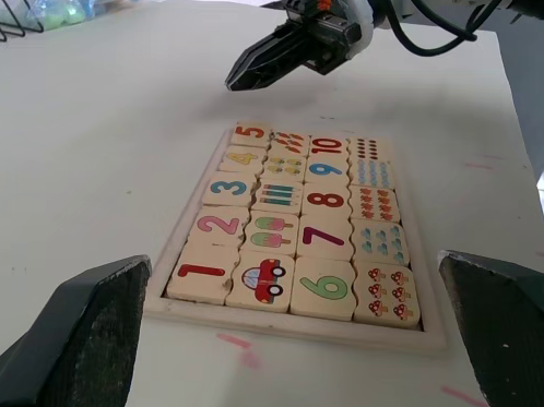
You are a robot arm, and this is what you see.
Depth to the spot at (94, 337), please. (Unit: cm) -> I'd say 6.8 centimetres.
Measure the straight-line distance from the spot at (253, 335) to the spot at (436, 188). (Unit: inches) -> About 6.8 inches apart.
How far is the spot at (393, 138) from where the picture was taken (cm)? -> Approximately 34.7 centimetres.
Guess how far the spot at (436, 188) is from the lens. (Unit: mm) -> Looks like 287 millimetres.
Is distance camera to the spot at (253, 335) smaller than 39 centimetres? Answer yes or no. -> yes
